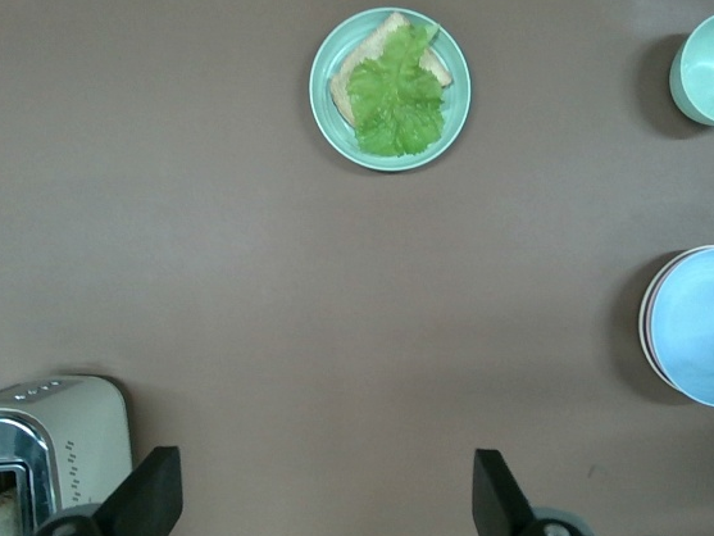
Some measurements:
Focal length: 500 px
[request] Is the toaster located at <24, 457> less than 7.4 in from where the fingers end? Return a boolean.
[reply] False
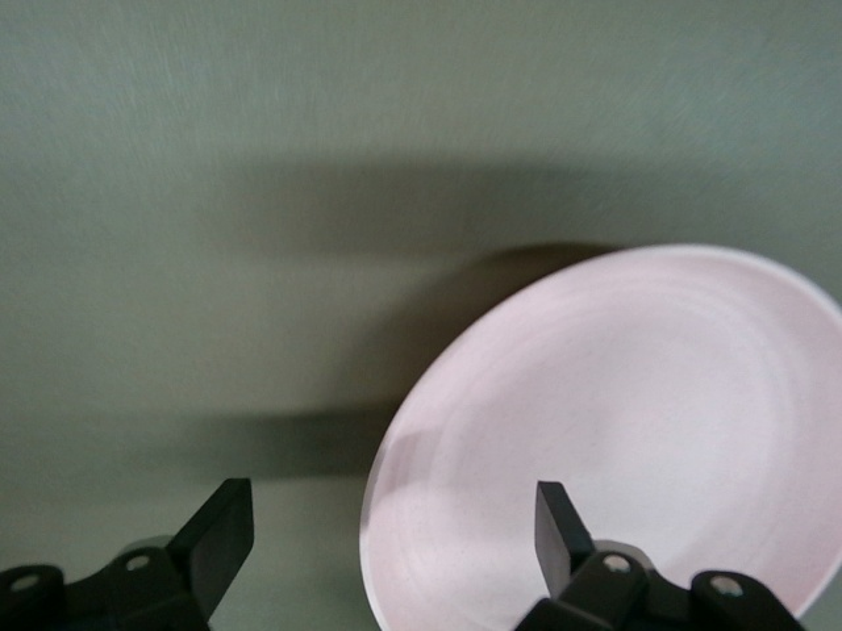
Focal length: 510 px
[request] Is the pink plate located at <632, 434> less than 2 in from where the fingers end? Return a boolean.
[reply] False
